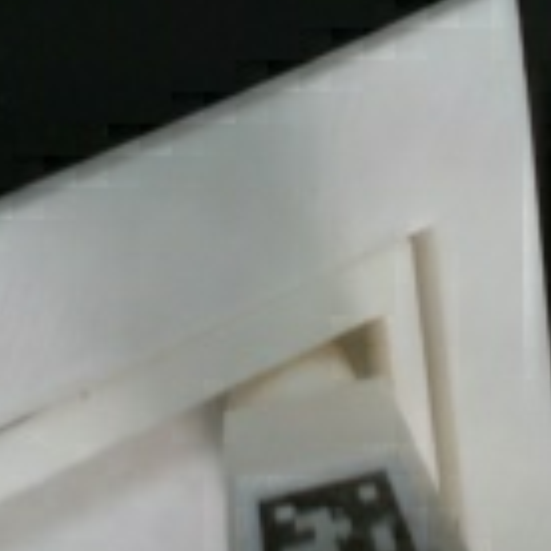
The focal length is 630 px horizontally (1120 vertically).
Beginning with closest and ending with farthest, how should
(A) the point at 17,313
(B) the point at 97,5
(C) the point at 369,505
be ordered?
(C) the point at 369,505 → (A) the point at 17,313 → (B) the point at 97,5

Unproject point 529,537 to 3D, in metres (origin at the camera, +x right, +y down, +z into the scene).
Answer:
(0.051, 0.030, 0.125)

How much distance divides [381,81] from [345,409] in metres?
0.033

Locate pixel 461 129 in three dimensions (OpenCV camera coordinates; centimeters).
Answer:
(3.4, -1.5, 11.4)

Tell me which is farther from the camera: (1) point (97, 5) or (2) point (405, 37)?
(1) point (97, 5)

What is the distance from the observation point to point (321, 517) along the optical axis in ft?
0.287

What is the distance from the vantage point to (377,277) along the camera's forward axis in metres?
0.115

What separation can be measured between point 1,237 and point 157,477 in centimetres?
4.9

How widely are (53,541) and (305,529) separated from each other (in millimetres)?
78

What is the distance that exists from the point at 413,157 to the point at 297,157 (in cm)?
2.1

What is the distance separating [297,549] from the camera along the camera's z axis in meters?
0.083

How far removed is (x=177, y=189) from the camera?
109 millimetres

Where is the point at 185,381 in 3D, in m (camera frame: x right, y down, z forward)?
(-0.016, 0.011, 0.114)

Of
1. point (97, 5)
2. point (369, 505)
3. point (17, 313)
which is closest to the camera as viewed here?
point (369, 505)

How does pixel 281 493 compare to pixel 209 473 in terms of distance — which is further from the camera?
pixel 209 473

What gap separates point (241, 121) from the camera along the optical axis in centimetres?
10.9

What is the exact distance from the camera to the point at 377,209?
0.113 meters

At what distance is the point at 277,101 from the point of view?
109mm

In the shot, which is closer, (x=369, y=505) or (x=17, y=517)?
(x=369, y=505)

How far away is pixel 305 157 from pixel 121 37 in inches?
1.78

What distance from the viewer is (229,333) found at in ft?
0.372

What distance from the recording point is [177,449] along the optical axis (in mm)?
142
